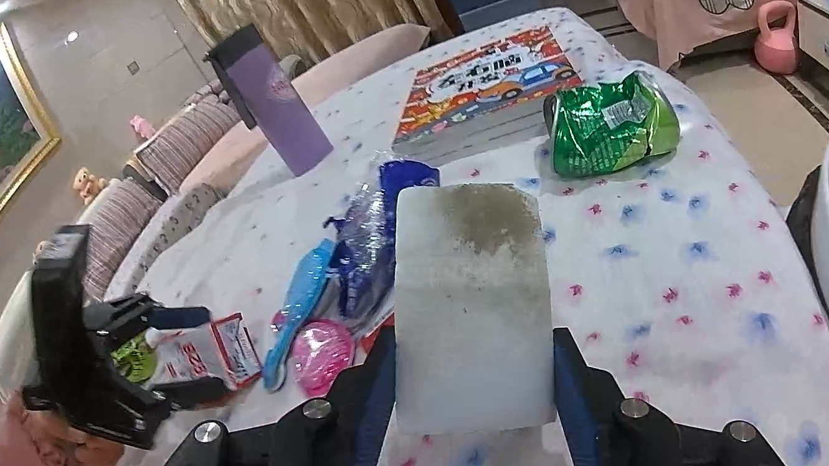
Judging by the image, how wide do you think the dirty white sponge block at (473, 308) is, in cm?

It's about 5 cm across.

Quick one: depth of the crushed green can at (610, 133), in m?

Looks like 0.21 m.

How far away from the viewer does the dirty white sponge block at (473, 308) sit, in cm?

11 cm, roughly.

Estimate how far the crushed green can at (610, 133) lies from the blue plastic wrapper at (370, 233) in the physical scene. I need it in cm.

Estimated: 15 cm.

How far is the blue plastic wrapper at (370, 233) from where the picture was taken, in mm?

The blue plastic wrapper at (370, 233) sits about 217 mm away.

